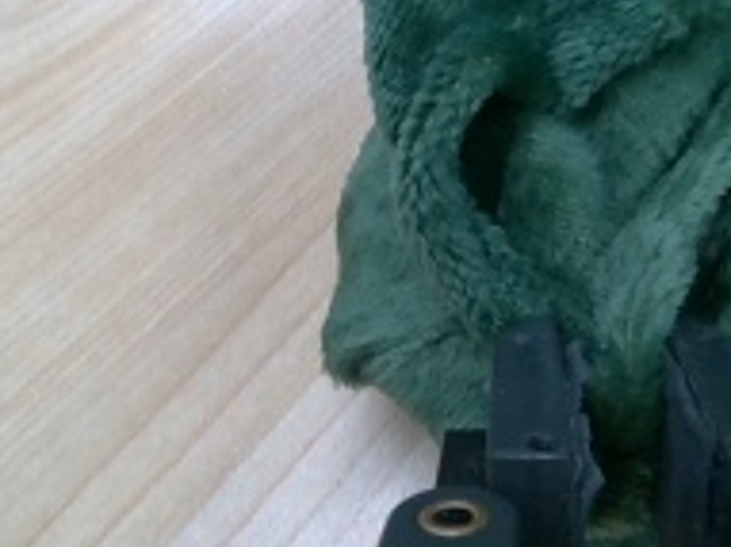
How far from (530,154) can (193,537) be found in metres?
0.103

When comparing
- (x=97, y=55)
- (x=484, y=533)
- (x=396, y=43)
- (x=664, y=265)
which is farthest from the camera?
(x=97, y=55)

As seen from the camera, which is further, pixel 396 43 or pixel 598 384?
pixel 396 43

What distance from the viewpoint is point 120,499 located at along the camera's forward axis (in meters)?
0.170

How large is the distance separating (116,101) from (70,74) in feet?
0.051

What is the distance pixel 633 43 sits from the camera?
0.099m

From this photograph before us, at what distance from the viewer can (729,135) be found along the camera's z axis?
9.7 cm

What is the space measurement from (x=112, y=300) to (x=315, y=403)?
0.171 ft

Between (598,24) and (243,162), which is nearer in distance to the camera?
(598,24)

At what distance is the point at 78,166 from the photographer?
209 millimetres

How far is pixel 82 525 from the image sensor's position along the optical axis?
169 millimetres

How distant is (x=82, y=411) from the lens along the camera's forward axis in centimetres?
18.1

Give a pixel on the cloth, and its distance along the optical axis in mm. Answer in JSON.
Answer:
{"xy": [706, 112], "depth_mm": 105}

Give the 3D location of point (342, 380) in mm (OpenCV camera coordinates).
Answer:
(-3, 19, 149)

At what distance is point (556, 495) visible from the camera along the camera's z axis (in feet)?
0.241

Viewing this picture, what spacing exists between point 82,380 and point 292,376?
0.145ft

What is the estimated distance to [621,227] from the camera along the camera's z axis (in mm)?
104

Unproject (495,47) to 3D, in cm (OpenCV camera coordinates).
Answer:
(1.7, -2.9, 10.6)
